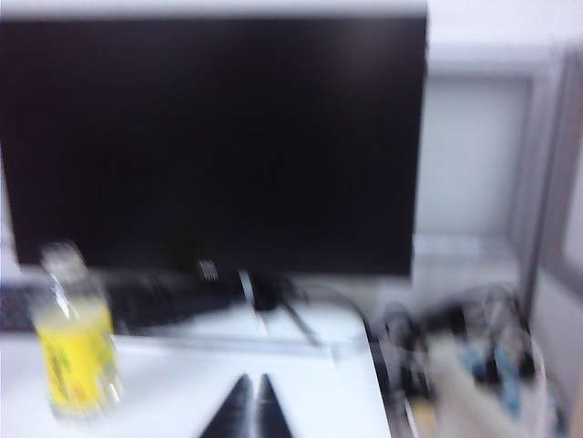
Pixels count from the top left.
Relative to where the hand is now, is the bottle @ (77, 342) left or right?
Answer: For the bottle @ (77, 342), it's left.
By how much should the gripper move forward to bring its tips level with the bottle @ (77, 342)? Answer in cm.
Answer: About 20 cm.
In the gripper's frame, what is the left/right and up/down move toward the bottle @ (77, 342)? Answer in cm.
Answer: The gripper should go 20 cm left and 22 cm down.
